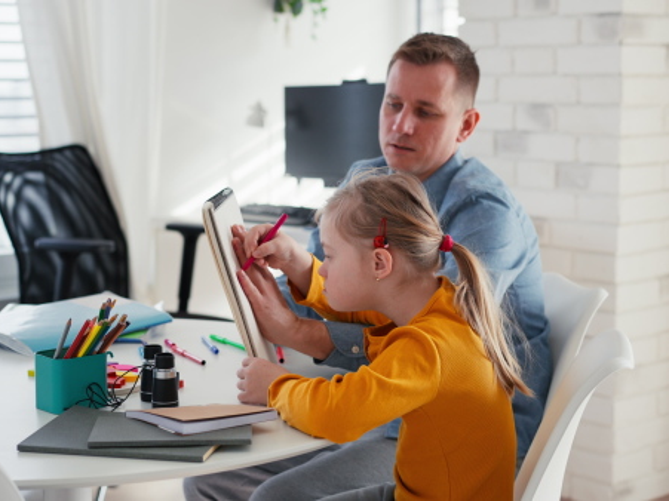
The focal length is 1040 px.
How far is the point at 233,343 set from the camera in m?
2.01

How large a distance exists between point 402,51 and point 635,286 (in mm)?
1066

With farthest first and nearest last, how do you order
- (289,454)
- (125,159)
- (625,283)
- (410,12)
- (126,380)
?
(410,12), (125,159), (625,283), (126,380), (289,454)

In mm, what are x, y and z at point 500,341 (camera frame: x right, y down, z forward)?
(261, 143, 1617)

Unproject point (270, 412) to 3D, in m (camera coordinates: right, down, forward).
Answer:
(-0.09, 0.24, 1.51)

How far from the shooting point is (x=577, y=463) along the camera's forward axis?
9.31ft

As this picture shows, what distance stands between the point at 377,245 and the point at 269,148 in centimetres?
279

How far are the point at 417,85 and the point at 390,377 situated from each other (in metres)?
0.79

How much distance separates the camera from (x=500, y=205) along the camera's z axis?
6.34 ft

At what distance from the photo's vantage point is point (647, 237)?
9.02ft

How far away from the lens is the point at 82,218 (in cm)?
370

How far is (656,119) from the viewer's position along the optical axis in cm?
272

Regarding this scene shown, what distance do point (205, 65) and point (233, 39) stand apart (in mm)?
167

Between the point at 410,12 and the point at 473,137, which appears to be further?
the point at 410,12

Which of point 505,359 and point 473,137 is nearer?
point 505,359

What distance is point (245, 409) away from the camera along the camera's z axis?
1508mm

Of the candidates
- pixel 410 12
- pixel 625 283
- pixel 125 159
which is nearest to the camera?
pixel 625 283

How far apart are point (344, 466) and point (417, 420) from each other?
29 centimetres

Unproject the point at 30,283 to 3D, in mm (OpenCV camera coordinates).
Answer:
(-1013, 111, 3487)

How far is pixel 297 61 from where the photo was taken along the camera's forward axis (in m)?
4.37

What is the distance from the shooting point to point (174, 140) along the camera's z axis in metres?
4.08

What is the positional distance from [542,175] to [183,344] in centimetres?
126

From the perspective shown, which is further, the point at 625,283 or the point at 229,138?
the point at 229,138
